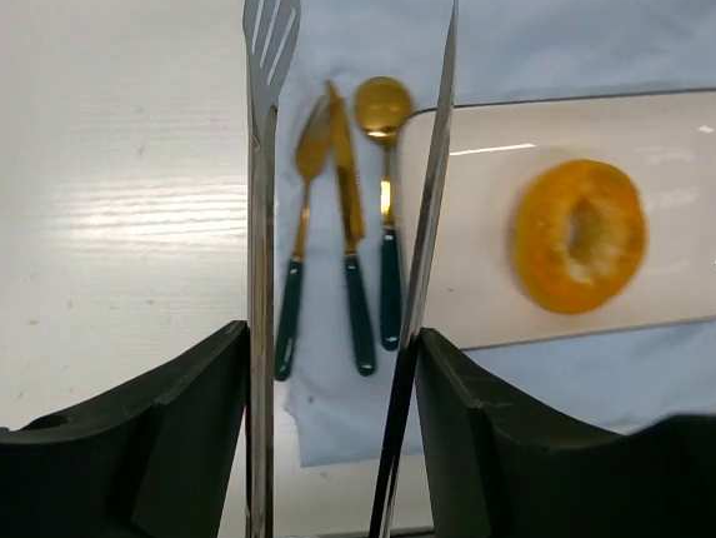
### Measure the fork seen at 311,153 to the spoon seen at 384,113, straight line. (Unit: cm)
Estimated: 5.5 cm.

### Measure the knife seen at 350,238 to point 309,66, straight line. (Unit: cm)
Estimated: 11.3 cm.

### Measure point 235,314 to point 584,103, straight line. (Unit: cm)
Estimated: 26.6 cm.

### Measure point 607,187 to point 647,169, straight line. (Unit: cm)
Estimated: 5.5 cm.

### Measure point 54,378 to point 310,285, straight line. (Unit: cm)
Estimated: 18.0 cm.

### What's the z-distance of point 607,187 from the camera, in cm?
Approximately 30.4 cm.

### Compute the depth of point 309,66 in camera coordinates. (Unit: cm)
Estimated at 31.7 cm.

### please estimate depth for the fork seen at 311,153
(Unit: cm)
Looks like 31.9 cm.

